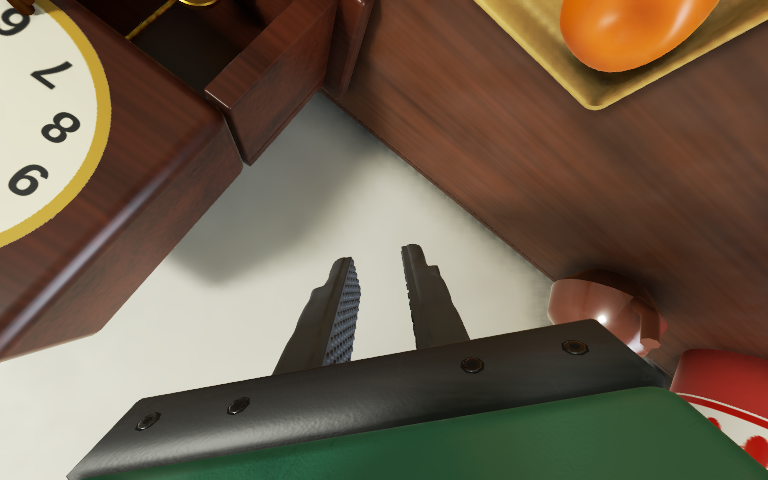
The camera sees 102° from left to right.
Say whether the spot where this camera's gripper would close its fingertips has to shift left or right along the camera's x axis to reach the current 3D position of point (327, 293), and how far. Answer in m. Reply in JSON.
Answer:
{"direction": "left", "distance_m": 0.023}

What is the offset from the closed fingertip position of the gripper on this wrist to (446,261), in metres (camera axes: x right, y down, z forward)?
(0.087, 0.012, 0.242)

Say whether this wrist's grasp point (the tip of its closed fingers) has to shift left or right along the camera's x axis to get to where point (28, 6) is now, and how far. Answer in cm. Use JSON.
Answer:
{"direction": "left", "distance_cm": 19.2}

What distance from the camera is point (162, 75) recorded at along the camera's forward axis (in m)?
0.19

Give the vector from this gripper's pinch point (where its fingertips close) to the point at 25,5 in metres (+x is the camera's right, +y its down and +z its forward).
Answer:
(-0.191, -0.144, -0.016)

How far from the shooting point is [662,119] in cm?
19.5

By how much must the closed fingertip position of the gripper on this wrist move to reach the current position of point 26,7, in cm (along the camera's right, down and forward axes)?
(-19.2, -14.3, -1.5)

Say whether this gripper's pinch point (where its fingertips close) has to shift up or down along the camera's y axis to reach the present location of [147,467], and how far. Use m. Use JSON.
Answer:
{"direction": "down", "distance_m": 0.025}

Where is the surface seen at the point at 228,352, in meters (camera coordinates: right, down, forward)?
(-0.169, 0.122, 0.341)

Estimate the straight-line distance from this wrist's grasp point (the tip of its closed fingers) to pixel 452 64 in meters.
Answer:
0.18

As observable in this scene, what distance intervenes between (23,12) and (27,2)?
0.03m

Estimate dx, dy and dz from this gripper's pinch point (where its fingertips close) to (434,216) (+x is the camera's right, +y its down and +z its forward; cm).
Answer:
(7.1, -5.0, 24.5)

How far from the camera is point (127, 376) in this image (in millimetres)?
313

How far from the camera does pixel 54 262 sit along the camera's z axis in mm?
166

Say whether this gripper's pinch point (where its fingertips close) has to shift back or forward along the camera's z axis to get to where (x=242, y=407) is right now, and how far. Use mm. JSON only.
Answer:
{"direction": "back", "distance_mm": 119}

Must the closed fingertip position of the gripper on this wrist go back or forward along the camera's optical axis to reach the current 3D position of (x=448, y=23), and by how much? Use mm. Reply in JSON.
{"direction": "forward", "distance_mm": 37}

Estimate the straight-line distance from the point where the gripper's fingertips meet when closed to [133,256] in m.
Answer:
0.17

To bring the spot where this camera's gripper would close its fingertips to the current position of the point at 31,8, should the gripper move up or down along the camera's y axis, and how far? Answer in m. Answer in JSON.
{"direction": "up", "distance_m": 0.145}
